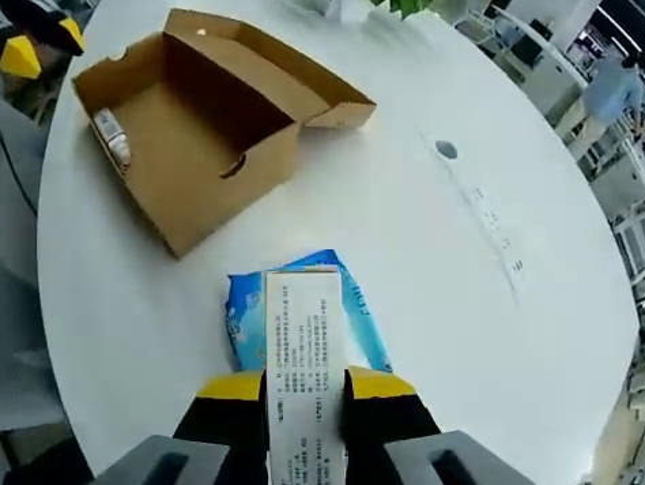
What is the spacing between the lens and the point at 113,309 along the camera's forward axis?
0.22 metres

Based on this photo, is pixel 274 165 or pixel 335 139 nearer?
pixel 274 165

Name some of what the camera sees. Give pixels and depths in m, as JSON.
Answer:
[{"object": "small white carton", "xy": [305, 413], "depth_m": 0.086}, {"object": "white table", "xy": [468, 331], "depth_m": 0.295}]

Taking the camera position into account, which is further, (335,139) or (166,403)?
(335,139)

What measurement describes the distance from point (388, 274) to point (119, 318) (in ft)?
0.93

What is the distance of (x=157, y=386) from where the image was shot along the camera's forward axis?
20.7 cm

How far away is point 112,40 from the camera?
1.291 ft

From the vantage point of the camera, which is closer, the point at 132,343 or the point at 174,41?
the point at 132,343

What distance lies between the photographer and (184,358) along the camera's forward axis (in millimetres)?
224

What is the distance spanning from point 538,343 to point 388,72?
526 mm

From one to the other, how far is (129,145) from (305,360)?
353mm

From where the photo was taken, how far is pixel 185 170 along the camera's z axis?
0.964ft

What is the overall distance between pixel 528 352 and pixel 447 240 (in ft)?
0.67

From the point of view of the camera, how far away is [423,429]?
0.07 meters

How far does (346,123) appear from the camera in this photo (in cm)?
31.5

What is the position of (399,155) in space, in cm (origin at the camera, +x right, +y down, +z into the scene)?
(10.7, -11.9, 37.6)

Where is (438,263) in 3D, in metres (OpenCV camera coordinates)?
(0.138, 0.025, 0.321)

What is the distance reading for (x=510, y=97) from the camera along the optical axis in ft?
1.94
